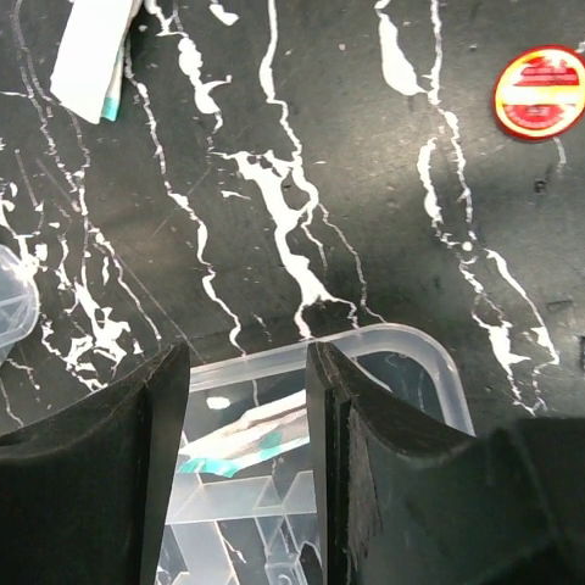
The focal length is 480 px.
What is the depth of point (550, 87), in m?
0.136
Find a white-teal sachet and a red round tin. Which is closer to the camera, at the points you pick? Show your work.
White-teal sachet: pixel (249, 445), depth ≈ 19.5 cm
Red round tin: pixel (540, 92), depth ≈ 13.7 cm
Depths: 13.7 < 19.5
Answer: red round tin
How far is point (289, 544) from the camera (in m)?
0.209
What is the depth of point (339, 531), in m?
0.098
